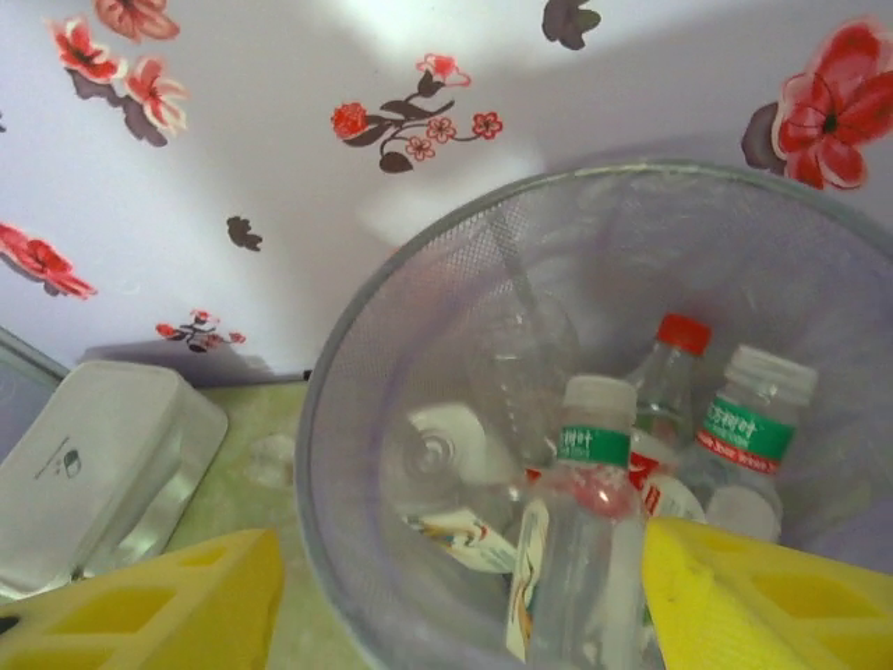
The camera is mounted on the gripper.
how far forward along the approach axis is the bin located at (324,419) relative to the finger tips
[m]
0.154

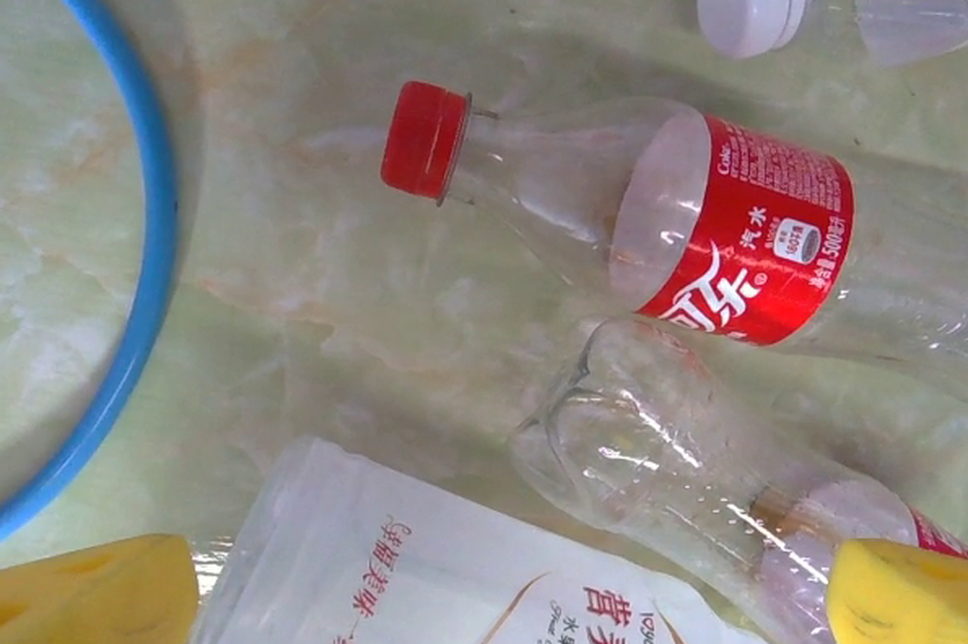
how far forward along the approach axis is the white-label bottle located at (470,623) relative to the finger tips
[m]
0.035

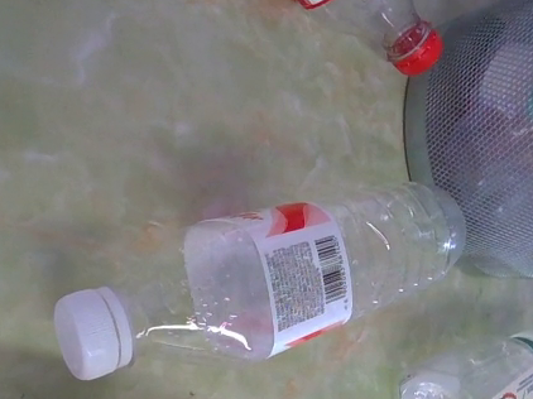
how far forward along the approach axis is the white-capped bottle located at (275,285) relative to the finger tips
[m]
0.096

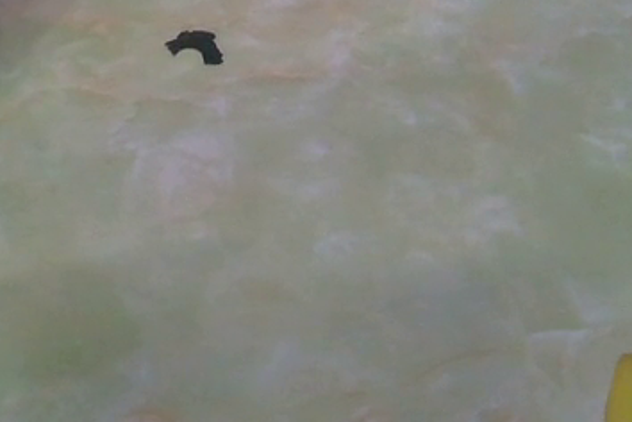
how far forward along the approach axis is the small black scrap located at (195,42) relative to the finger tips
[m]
0.170

